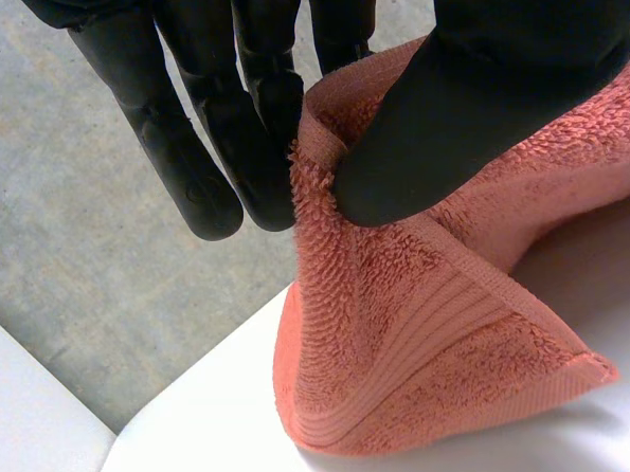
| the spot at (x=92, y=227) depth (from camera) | 57.5 centimeters |
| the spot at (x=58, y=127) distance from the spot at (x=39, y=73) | 7.2 centimeters |
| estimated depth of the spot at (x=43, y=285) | 56.8 centimeters |
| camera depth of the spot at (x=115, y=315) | 59.1 centimeters |
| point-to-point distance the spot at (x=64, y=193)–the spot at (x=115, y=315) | 18.2 centimeters |
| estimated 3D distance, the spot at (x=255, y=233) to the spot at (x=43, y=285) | 29.3 centimeters |
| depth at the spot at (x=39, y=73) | 54.7 centimeters |
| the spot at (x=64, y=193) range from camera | 56.4 centimeters |
